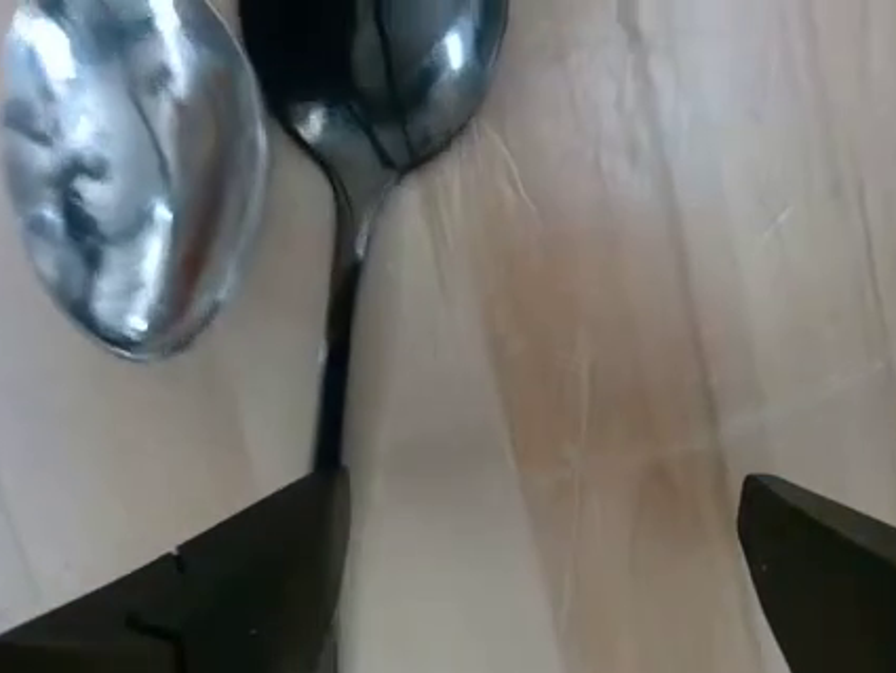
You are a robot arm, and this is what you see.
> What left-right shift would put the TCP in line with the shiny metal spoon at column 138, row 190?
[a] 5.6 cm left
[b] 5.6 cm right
[a] 5.6 cm left
